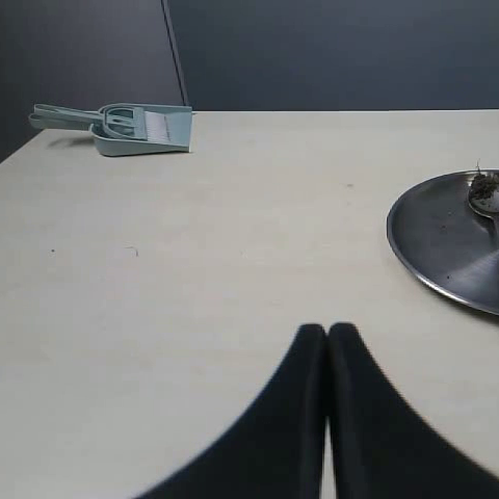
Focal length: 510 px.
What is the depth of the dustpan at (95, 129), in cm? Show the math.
Actual span: about 19.8 cm
Edges: (41, 129), (191, 129)
Span in the image = 191 - 41 = 150 px
Depth = focal length * actual span / span in the image = 510 * 19.8 / 150 = 67.3 cm
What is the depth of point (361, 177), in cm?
53.3
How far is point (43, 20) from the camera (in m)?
0.947
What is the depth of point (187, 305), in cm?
38.3
